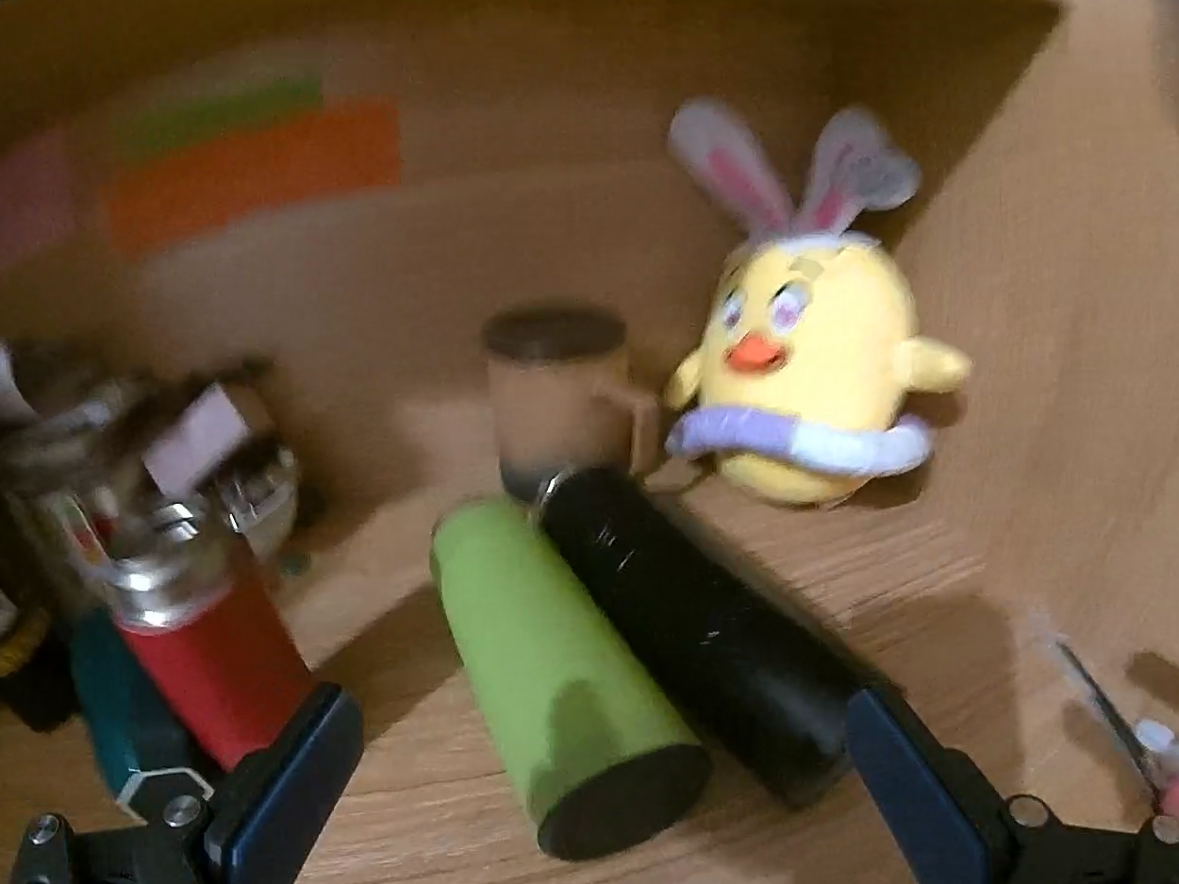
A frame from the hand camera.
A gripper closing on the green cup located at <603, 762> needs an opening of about 2 inches.
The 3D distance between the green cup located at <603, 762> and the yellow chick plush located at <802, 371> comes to 10 inches.
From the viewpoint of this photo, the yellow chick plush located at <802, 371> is 12 inches away.
